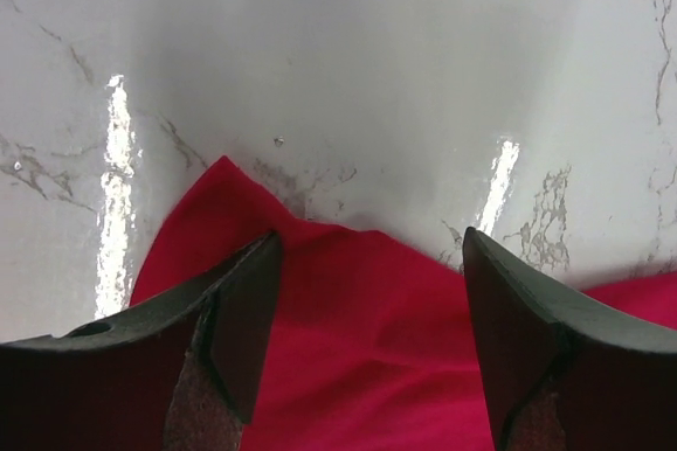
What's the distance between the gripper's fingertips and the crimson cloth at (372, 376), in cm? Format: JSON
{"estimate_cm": 6.4}

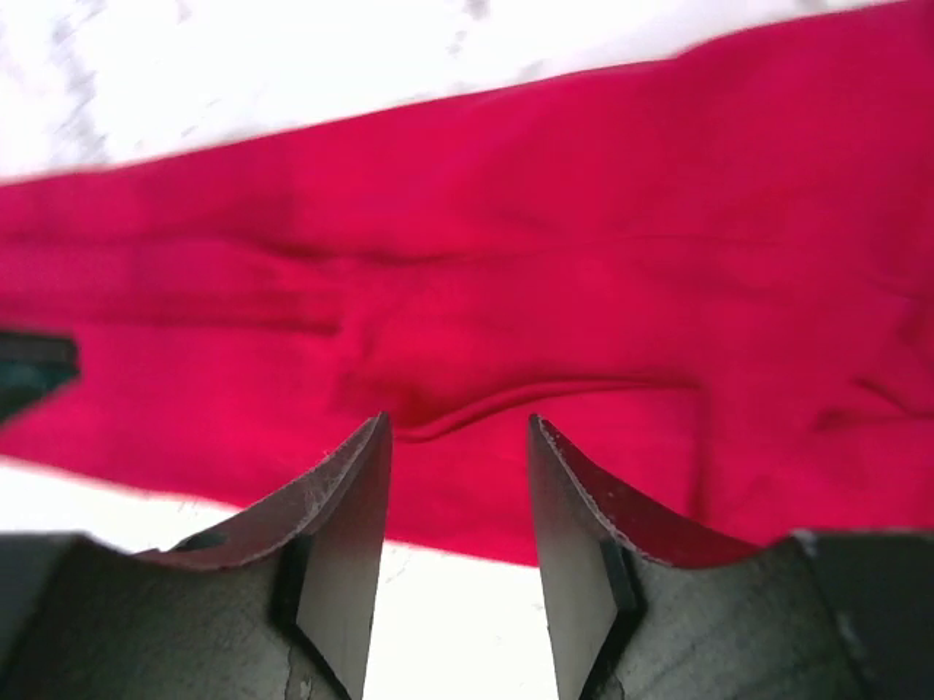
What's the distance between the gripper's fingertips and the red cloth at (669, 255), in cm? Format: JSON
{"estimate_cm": 12.2}

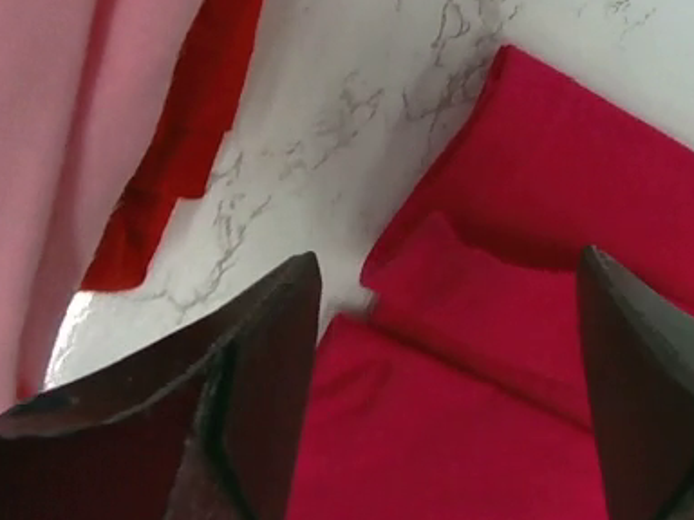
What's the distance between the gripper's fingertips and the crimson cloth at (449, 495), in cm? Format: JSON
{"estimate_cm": 10.0}

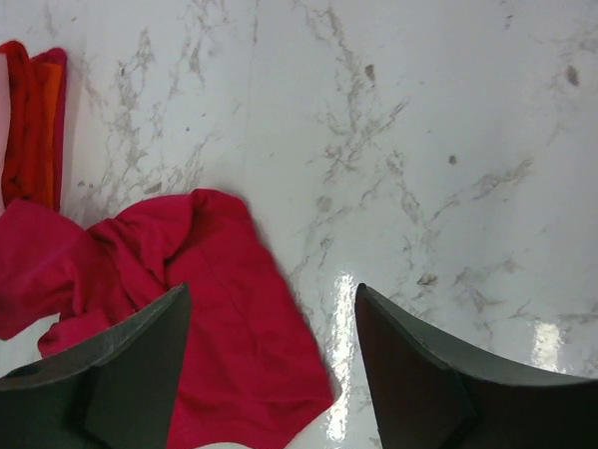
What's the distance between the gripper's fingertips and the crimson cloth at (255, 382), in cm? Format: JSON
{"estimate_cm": 19.0}

